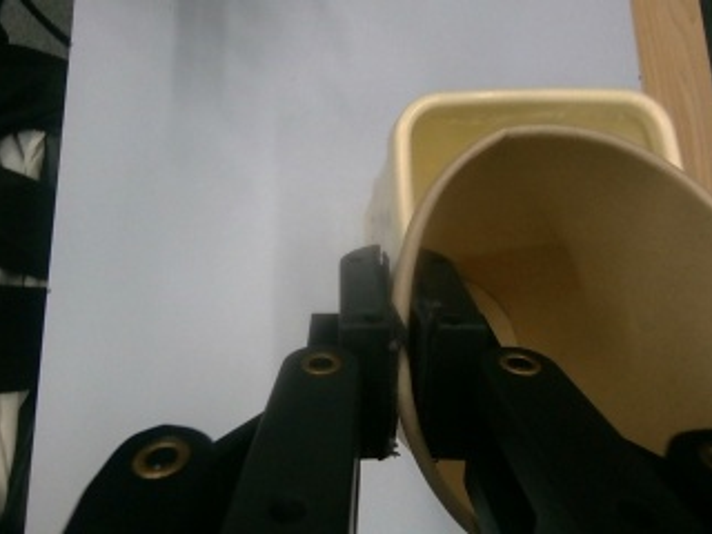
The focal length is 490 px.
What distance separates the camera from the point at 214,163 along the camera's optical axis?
0.379m

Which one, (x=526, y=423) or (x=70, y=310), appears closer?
(x=526, y=423)

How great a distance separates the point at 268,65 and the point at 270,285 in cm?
18.5

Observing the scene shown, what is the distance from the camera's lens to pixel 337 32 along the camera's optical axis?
0.416 metres

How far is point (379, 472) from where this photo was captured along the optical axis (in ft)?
1.165

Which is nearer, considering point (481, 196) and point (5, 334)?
point (481, 196)

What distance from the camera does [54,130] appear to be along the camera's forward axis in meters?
0.409

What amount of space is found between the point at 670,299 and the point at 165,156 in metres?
0.353

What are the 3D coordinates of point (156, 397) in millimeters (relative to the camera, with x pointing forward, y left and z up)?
(343, 143, -94)

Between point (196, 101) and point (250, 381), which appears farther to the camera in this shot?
point (196, 101)

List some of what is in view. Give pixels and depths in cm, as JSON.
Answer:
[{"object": "bin", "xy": [523, 103], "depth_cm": 26.1}, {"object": "cup", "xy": [608, 301], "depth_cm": 14.8}]

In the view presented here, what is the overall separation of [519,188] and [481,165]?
0.087 feet

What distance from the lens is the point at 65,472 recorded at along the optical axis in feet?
1.072

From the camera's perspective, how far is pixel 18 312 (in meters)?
0.345

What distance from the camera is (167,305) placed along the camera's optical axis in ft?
1.165

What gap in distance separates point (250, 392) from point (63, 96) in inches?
11.93

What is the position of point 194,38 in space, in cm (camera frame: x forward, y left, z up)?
(39.6, 13.4, 18.9)

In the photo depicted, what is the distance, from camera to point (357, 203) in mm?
391
